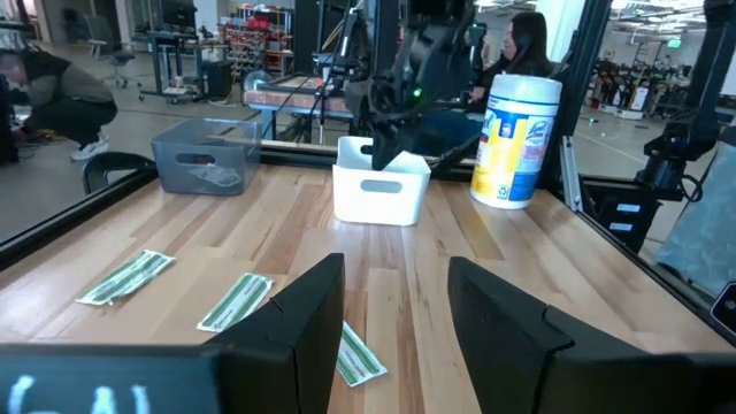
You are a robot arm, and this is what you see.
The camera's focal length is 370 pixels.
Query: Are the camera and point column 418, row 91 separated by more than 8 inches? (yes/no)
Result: Yes.
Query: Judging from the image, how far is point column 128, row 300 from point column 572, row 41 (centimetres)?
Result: 79.9 centimetres.
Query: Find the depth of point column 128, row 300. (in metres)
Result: 0.348 metres.
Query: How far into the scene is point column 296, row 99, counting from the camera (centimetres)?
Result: 178.1 centimetres.
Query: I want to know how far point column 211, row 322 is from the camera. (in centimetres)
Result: 33.1 centimetres.
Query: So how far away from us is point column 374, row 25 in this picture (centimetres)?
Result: 64.5 centimetres.
